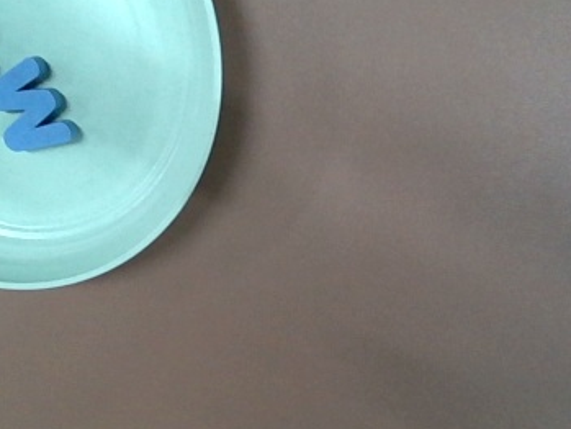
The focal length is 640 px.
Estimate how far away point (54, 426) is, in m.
0.347
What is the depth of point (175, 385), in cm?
33.2
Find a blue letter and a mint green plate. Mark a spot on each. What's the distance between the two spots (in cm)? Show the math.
Blue letter: at (28, 105), depth ≈ 27.5 cm
Mint green plate: at (149, 213), depth ≈ 27.9 cm
Difference across the image ≈ 7.0 cm
Depth difference = 27.9 − 27.5 = 0.4 cm
Total distance = √(difference across the image² + depth difference²) = √(7.0² + 0.4²) = 7.0 cm
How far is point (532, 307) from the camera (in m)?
0.301
